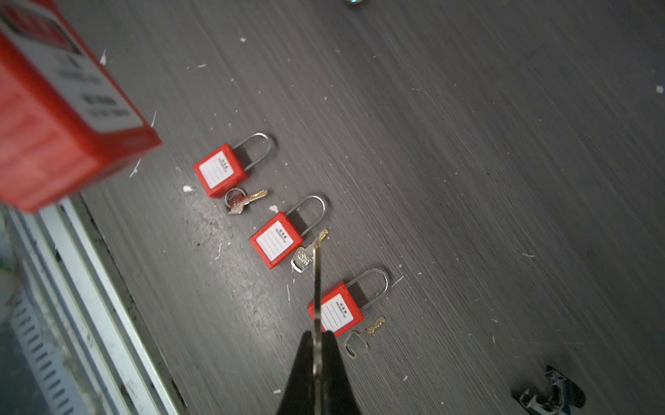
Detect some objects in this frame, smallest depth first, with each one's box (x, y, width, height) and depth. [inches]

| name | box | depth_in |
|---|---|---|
| red padlock | [307, 268, 82, 69] | 9.1 |
| red padlock | [249, 195, 78, 74] | 9.5 |
| metal key | [345, 316, 41, 43] | 9.7 |
| red padlock | [193, 133, 79, 64] | 9.8 |
| metal key | [291, 229, 38, 44] | 10.1 |
| metal key | [228, 190, 40, 24] | 10.3 |

